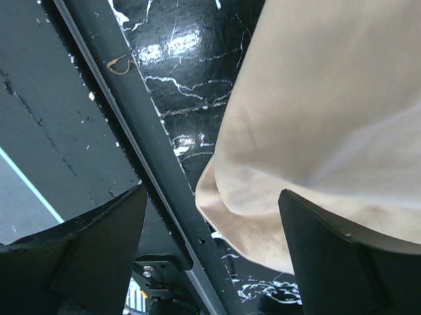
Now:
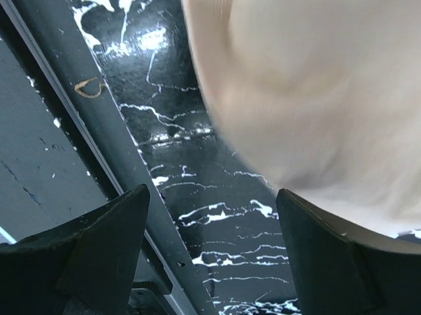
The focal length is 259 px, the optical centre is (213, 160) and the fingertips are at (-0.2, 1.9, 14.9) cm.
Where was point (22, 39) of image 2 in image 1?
[64, 22]
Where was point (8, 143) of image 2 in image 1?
[52, 116]
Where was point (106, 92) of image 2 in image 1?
[134, 68]
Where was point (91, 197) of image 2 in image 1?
[120, 168]
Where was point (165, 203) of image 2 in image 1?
[185, 174]
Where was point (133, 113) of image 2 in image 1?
[157, 85]
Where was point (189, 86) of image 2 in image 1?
[206, 56]
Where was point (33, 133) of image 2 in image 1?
[72, 106]
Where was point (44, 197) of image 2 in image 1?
[79, 168]
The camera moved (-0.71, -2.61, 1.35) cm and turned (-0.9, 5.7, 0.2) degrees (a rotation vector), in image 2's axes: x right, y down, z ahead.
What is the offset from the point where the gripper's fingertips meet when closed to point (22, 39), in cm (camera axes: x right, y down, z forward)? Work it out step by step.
In image 1: (64, 22)
Lens distortion: small
Without the rotation = (64, 22) rotated by (0.9, -5.7, -0.2) degrees = (25, 8)
Shift in y = 8 - 39 = -31 px
Pixels from centre = 8 - 160 = -152 px
Depth = (focal length * move down - pixels from centre * move ahead) / shift = (259 * (-2.61) - (-152) * 1.35) / (-31) = (-675.99 - (-205.2)) / (-31) = -470.79 / (-31) = 15.2 cm
Right of the camera ≈ -11.4 cm
Down from the camera ≈ -7.3 cm
Offset = (right, down, depth) - fingertips = (-11.4, -7.3, 15.2) - (-0.2, 1.9, 14.9) = (-11.2, -9.2, 0.3) cm
Would closing now pinch that exact spot? no
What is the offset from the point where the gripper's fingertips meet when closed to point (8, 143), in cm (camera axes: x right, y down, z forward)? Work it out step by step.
In image 1: (52, 116)
Lens distortion: small
Without the rotation = (52, 116) rotated by (0.9, -5.7, -0.2) degrees = (13, 109)
Shift in y = 109 - 143 = -34 px
Pixels from centre = 109 - 160 = -51 px
Depth = (focal length * move down - pixels from centre * move ahead) / shift = (259 * (-2.61) - (-51) * 1.35) / (-34) = (-675.99 - (-68.85)) / (-34) = -607.14 / (-34) = 17.9 cm
Right of the camera ≈ -14.4 cm
Down from the camera ≈ -1.2 cm
Offset = (right, down, depth) - fingertips = (-14.4, -1.2, 17.9) - (-0.2, 1.9, 14.9) = (-14.2, -3.1, 3.0) cm
Would closing now pinch that exact spot? no
